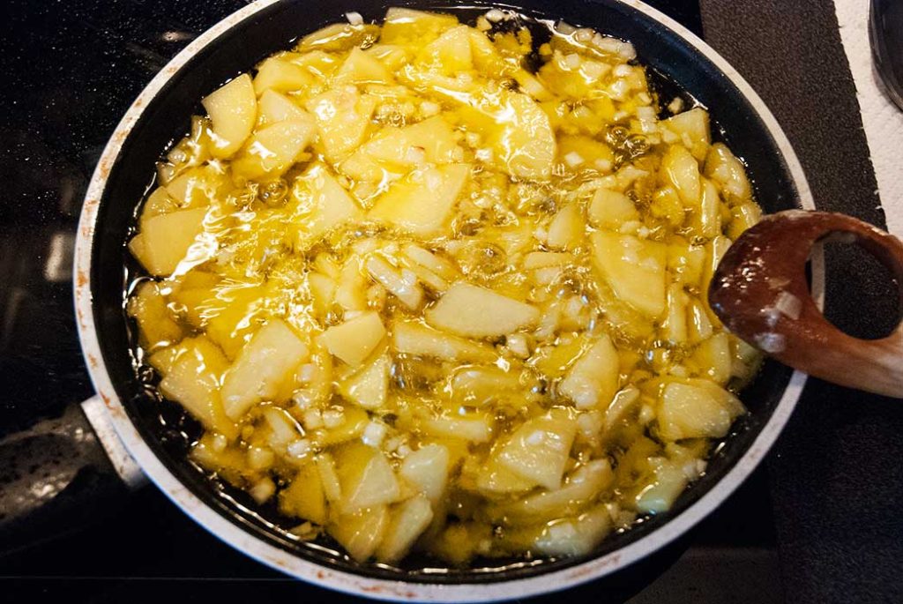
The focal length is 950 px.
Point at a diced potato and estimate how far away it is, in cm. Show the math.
Pixel: (404, 150)
Edges: (341, 167), (454, 137)
Size in the image = √((454 - 341)² + (167 - 137)²) = 117 px
Actual size ≈ 4.5 cm
Depth = focal length · actual size / size in the image = 950 · 4.5 / 117 = 36.5 cm
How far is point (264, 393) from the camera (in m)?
0.325
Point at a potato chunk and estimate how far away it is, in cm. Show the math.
Pixel: (480, 312)
Edges: (427, 309), (538, 316)
Size in the image = √((538 - 427)² + (316 - 309)²) = 111 px
Actual size ≈ 3.9 cm
Depth = focal length · actual size / size in the image = 950 · 3.9 / 111 = 33.4 cm
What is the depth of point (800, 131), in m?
0.424
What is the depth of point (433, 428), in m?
0.323
